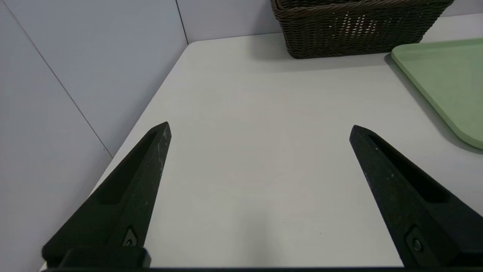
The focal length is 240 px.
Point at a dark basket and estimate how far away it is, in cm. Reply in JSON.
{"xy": [354, 30], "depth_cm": 41.8}
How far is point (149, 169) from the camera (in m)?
0.10
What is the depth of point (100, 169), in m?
0.33
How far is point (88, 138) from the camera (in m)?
0.31
